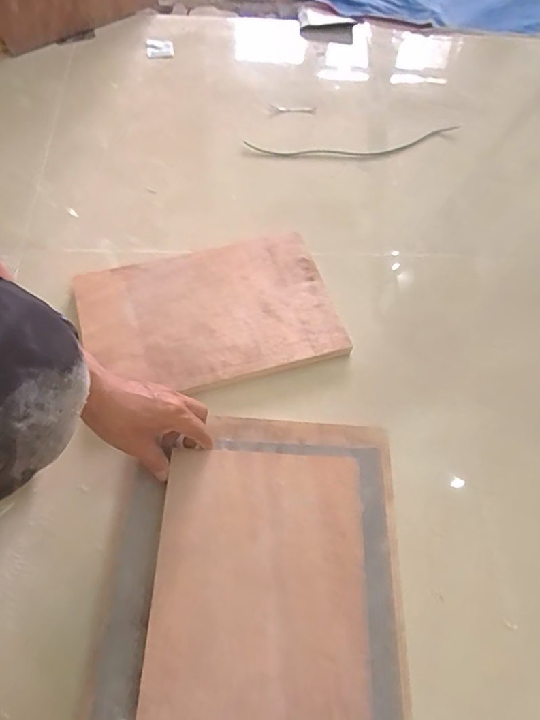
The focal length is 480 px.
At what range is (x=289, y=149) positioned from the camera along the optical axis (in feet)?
2.655

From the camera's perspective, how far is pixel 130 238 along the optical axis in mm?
701

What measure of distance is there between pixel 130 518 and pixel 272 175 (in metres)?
0.580

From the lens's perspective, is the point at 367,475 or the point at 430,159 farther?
the point at 430,159

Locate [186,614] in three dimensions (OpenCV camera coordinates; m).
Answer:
(-0.079, 0.241, 0.459)

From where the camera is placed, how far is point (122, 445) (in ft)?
1.535

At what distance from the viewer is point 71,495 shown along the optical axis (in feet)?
1.730

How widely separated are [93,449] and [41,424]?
0.323m

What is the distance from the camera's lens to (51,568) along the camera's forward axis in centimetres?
49.5

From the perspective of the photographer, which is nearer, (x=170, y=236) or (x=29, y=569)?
(x=29, y=569)

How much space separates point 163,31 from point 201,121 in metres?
0.267

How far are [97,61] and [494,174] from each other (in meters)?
0.754

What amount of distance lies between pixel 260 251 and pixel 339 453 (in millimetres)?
313

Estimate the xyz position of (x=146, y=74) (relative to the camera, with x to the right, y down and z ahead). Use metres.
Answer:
(-0.230, -0.530, 0.877)

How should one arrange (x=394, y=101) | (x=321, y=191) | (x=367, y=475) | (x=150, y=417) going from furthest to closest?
(x=394, y=101) > (x=321, y=191) > (x=367, y=475) > (x=150, y=417)

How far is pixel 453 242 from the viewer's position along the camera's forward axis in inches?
29.16

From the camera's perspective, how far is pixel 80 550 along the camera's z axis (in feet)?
1.654

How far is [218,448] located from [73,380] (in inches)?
11.55

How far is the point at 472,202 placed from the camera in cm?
80.7

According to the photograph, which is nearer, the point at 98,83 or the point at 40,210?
the point at 40,210

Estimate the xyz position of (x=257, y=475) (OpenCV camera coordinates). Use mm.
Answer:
(-13, 124, 517)

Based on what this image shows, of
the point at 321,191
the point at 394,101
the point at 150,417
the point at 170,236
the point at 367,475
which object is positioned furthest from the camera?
the point at 394,101

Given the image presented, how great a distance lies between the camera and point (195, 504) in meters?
0.499
